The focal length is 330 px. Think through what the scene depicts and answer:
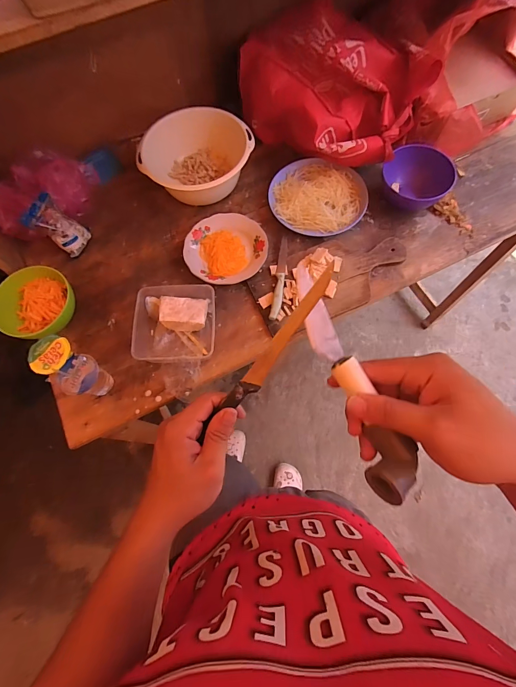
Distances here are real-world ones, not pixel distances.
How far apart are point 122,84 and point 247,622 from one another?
0.973 m

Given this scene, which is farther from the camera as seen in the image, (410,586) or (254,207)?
(254,207)

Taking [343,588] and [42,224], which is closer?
[343,588]

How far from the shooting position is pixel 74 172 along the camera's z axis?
74.5 centimetres

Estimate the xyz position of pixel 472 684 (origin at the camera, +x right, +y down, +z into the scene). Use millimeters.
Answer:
(118, 188, 183)

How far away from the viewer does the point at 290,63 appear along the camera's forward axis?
72.6cm

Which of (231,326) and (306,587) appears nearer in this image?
(306,587)

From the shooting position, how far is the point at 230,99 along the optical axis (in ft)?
2.917

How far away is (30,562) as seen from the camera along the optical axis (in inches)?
49.83

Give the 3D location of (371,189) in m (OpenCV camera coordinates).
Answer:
(0.255, -0.346, 0.743)

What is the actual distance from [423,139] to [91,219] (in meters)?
0.792

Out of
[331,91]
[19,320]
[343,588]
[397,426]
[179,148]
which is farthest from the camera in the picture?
[179,148]

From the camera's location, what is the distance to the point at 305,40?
0.703m

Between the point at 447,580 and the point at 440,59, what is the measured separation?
155.6cm

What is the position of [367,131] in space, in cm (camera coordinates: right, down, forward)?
(24.5, -47.7, 74.6)

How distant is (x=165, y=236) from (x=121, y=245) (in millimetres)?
101

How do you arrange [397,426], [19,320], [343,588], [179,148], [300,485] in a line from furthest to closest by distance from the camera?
[300,485]
[179,148]
[19,320]
[343,588]
[397,426]

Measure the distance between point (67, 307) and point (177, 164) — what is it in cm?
45.1

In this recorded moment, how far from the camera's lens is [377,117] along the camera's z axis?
2.363ft

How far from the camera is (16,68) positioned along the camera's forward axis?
63.8 cm

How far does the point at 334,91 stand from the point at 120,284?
0.635 m

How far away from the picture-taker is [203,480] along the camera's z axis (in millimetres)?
297

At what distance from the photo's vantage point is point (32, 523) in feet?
4.204
